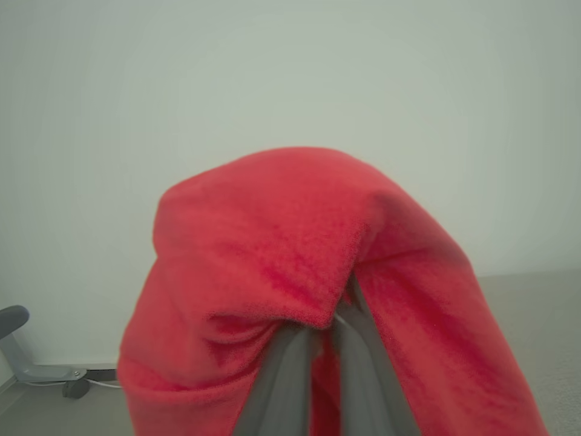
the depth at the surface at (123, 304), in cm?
85.8 cm

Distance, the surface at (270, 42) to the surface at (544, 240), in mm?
800 mm

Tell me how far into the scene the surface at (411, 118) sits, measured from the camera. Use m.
0.647 m

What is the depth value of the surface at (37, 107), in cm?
73.0 cm

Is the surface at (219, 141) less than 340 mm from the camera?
no

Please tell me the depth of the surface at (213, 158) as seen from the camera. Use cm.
72.2 cm

